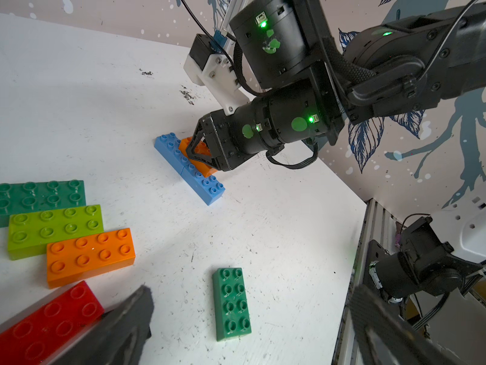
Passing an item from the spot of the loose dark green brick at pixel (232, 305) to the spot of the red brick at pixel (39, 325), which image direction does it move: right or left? left
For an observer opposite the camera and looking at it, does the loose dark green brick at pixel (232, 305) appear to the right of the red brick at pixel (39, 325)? no
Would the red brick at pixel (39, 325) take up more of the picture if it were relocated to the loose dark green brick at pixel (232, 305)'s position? no
